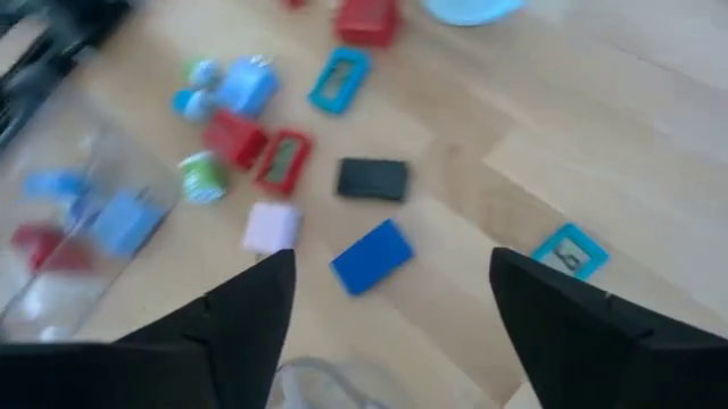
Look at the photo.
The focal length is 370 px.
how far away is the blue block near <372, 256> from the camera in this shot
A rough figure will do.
Roughly 12in.

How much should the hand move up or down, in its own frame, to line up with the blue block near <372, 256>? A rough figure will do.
4in down.

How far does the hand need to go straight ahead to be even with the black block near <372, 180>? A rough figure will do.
Roughly 8in.

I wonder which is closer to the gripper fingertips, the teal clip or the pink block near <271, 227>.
The pink block.

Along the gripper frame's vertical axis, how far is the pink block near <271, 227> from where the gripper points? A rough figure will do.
3in down.

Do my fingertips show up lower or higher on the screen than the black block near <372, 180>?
Lower.

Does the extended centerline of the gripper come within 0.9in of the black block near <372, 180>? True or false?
False.

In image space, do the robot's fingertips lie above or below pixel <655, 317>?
Above.

